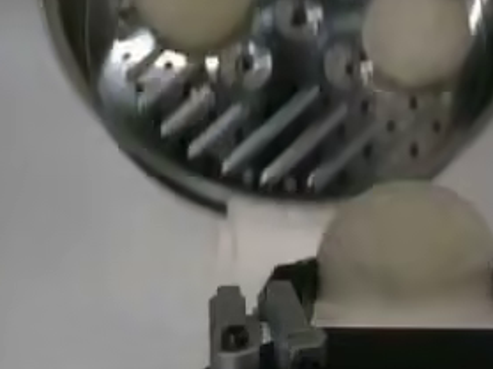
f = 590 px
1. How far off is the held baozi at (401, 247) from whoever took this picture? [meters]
0.224 m
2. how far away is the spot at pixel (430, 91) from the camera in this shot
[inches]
15.3 in
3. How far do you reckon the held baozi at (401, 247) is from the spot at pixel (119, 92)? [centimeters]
23.8 cm
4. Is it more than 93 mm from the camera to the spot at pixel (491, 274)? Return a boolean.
true
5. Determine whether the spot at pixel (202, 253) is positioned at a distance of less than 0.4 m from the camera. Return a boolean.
false
